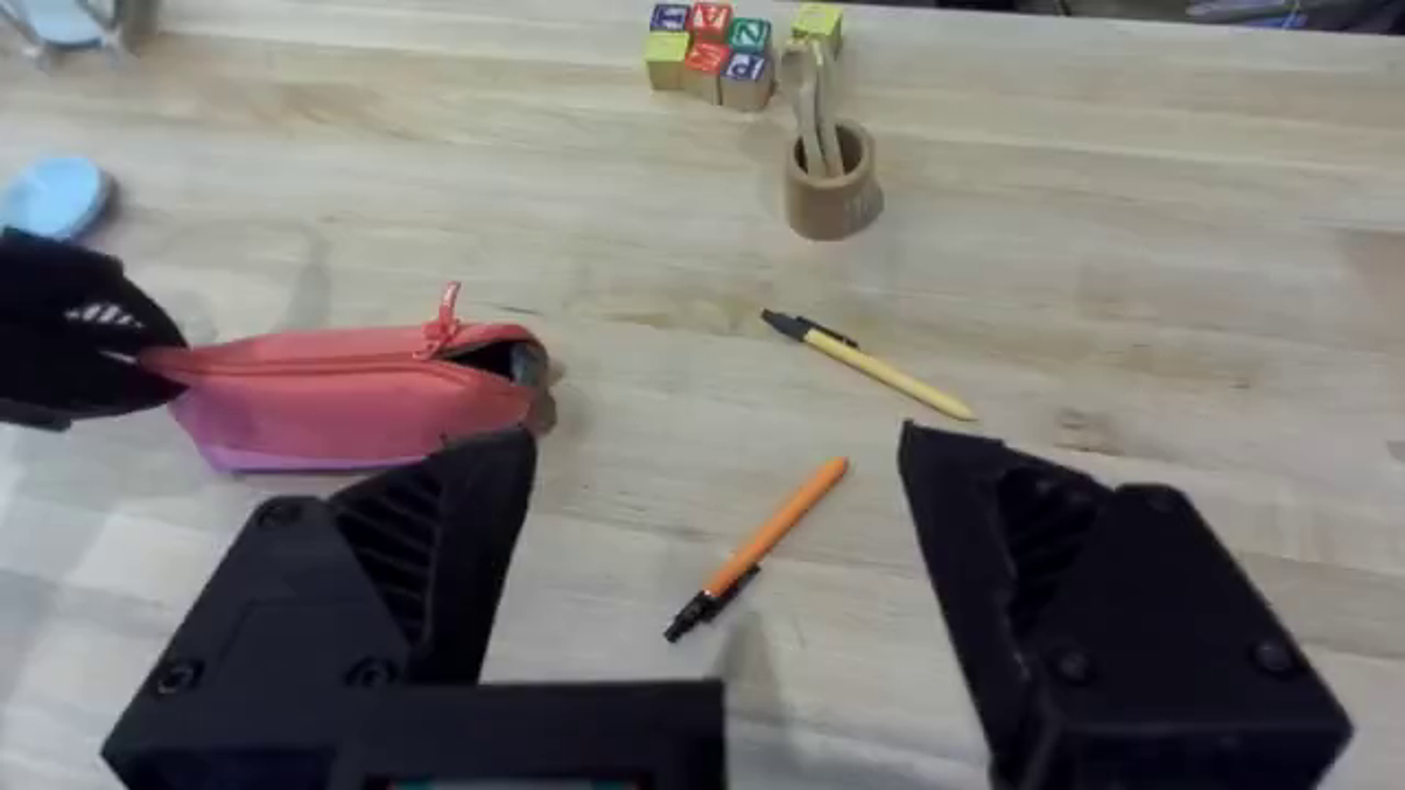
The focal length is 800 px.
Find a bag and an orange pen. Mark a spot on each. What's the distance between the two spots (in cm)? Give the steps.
Bag: at (352, 396), depth ≈ 44.4 cm
Orange pen: at (758, 547), depth ≈ 45.6 cm
Difference across the image ≈ 24.1 cm
Depth difference = 45.6 − 44.4 = 1.2 cm
Distance = √(difference across the image² + depth difference²) = √(24.1² + 1.2²) = 24.1 cm
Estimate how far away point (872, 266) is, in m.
0.537
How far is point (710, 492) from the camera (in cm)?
48.1
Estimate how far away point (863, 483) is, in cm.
47.4
